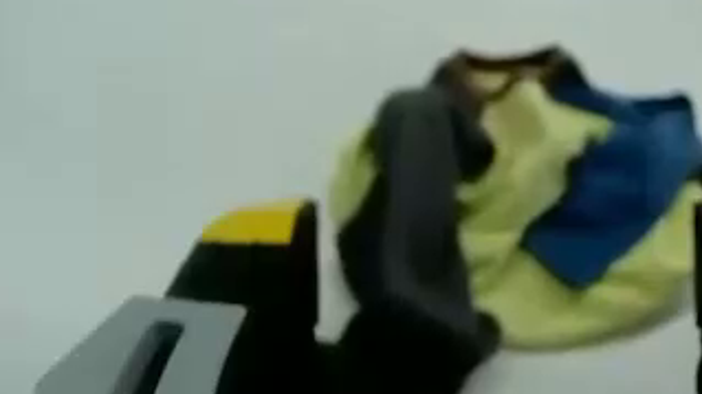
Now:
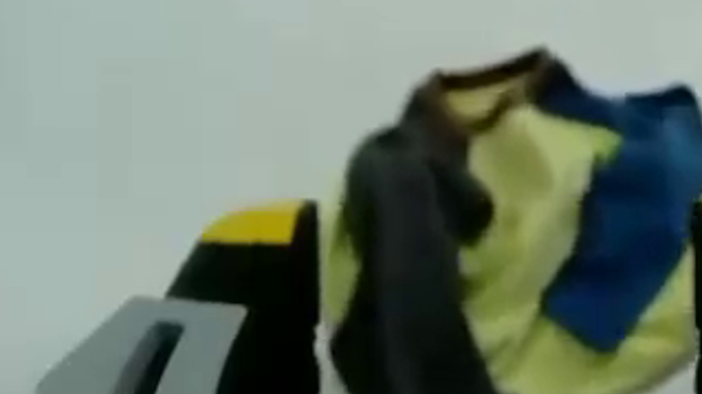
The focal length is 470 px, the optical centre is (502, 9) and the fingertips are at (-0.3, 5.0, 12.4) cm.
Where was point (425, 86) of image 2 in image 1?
[451, 60]
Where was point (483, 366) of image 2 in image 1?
[466, 275]
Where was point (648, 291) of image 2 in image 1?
[621, 244]
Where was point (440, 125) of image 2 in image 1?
[460, 90]
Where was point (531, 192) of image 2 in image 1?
[526, 143]
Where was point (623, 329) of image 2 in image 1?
[596, 273]
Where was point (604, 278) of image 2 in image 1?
[582, 227]
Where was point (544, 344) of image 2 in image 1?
[523, 272]
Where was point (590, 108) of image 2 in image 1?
[594, 100]
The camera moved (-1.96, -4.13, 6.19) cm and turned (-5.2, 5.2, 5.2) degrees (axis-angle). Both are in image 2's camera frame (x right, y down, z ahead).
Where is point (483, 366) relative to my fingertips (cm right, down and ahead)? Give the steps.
In image 1: (466, 275)
Lens distortion: too large to triangulate
Depth by eye ≈ 14.7 cm
Right of the camera ≈ -0.8 cm
Down from the camera ≈ 14.2 cm
From the fingertips = (right, down, depth) − fingertips = (-0.8, 14.2, 14.7) − (-0.3, 5.0, 12.4) = (-0.5, 9.2, 2.3) cm
Between the fingers? no
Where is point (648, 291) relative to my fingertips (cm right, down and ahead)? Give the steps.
In image 1: (621, 244)
Lens distortion: too large to triangulate
Depth by eye ≈ 22.5 cm
Right of the camera ≈ 8.4 cm
Down from the camera ≈ 16.2 cm
From the fingertips = (right, down, depth) − fingertips = (8.4, 16.2, 22.5) − (-0.3, 5.0, 12.4) = (8.7, 11.2, 10.1) cm
Between the fingers? no
